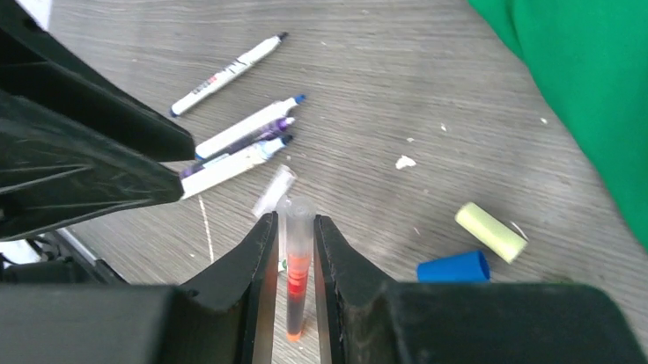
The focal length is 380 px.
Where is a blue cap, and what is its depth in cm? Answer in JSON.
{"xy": [461, 268], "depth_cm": 17.5}
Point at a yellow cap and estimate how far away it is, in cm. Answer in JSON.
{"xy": [503, 240], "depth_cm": 16.8}
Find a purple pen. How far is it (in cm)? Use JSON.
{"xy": [269, 132], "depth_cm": 26.0}
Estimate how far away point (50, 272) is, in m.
0.423
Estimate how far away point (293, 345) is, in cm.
24.9
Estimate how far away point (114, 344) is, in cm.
3.1
